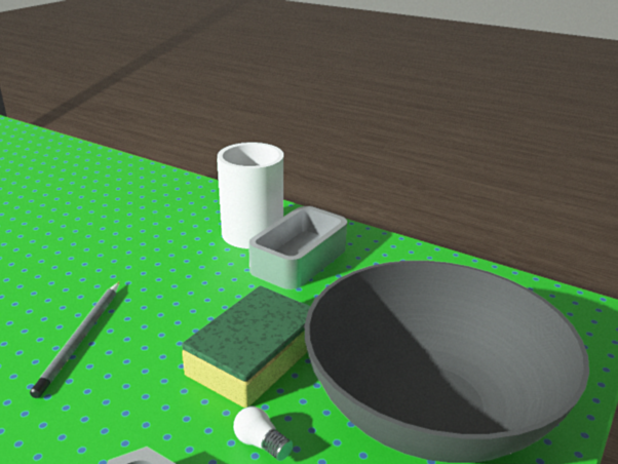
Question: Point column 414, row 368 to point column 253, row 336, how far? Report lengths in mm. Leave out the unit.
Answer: 117

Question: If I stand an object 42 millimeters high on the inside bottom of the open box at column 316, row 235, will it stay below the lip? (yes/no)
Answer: no

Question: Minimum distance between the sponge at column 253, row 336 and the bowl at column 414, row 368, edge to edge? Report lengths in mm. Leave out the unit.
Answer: 20

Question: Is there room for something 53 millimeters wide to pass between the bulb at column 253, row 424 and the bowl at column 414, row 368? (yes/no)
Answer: no

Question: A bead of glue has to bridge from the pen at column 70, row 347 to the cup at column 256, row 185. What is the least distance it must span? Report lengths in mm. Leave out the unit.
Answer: 114

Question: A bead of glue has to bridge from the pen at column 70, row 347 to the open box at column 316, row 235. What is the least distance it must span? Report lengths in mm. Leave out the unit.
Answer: 112

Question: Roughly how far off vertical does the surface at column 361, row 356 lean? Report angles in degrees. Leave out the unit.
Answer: 52

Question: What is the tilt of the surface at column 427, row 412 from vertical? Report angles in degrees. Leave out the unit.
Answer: 90

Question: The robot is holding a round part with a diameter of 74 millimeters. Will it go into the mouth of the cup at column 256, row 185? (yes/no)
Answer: no

